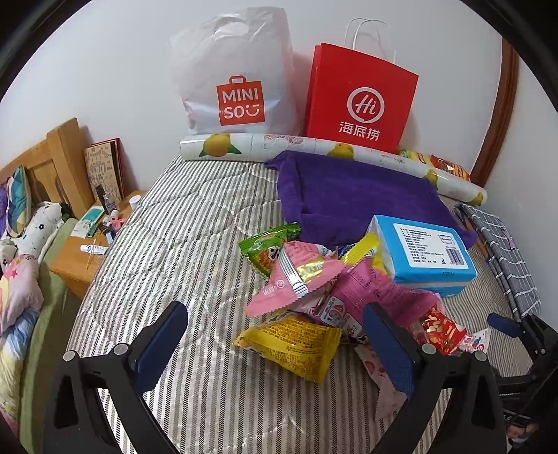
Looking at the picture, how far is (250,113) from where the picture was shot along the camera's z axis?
1.181 ft

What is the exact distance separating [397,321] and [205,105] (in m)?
0.466

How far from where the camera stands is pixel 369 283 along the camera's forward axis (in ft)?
0.527

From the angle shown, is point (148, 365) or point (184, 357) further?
point (184, 357)

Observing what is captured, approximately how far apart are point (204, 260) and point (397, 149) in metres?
0.548

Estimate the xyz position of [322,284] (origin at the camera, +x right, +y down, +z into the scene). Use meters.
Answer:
(0.032, 0.029, 0.144)

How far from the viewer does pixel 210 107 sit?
35.3 centimetres

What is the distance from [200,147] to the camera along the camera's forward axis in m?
0.378

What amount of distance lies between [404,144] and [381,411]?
66.0 centimetres

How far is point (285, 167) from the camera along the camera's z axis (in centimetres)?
33.6

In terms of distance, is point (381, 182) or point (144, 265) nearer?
point (144, 265)

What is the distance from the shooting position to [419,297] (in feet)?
0.517

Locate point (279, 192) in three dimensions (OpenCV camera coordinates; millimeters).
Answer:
(6, -70, 296)

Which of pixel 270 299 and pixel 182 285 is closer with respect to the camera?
pixel 270 299

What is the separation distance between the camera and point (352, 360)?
17.5 cm

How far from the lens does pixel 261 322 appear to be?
0.198m

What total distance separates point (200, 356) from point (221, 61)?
0.447 meters

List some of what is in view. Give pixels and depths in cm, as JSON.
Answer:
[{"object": "red paper bag", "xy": [359, 101], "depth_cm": 35.0}, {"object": "fruit-print roll", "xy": [244, 145], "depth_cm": 38.1}, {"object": "white plastic bag", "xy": [234, 77], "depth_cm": 30.5}, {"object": "pink packet", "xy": [296, 279], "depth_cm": 15.3}, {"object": "yellow packet", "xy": [293, 346], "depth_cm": 14.0}, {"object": "purple towel", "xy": [349, 189], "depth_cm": 38.1}]
